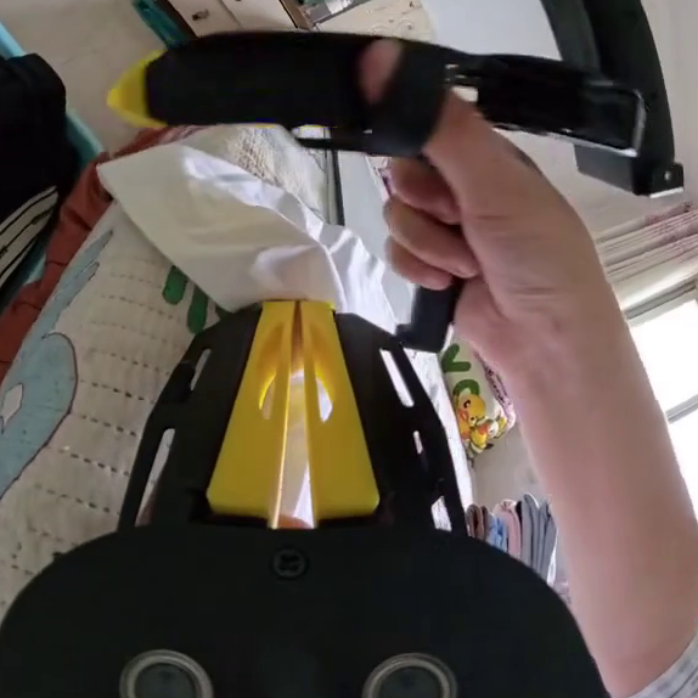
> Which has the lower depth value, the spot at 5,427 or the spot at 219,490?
The spot at 219,490
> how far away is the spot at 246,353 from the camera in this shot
9.6cm
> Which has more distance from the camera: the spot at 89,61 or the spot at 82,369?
The spot at 89,61
